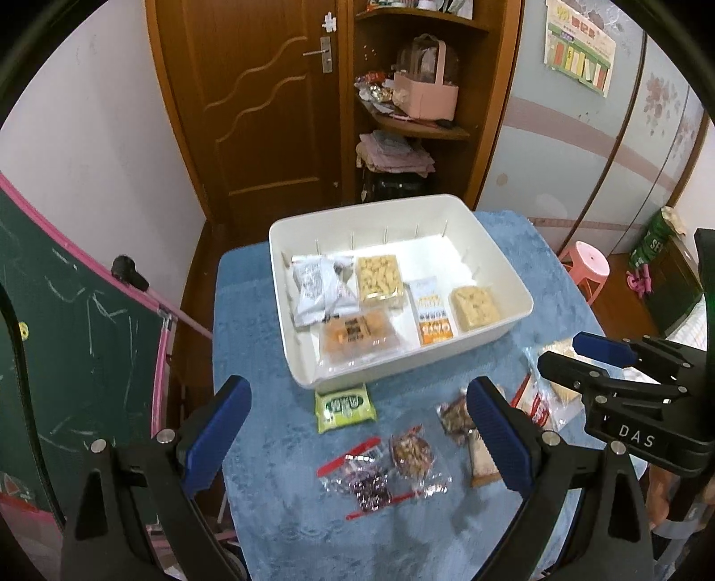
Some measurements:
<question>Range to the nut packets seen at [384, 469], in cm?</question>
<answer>28.2 cm</answer>
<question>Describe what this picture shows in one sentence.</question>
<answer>A black gripper with blue pads is held over a table with a blue cloth, where a white bin holds some packaged food and more packets lie in front of it, with a wooden door and corner shelves behind.</answer>
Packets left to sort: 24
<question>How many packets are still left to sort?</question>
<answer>There are 24 packets left to sort.</answer>
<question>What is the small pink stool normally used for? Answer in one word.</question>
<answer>Sitting</answer>
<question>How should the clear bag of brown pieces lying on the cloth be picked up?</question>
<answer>Grip it gently by the loose plastic so the contents aren't crushed.</answer>
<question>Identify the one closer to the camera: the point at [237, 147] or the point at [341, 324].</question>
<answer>the point at [341, 324]</answer>
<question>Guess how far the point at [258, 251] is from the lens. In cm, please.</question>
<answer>48.0 cm</answer>
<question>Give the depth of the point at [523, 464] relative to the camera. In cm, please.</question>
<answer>5.9 cm</answer>
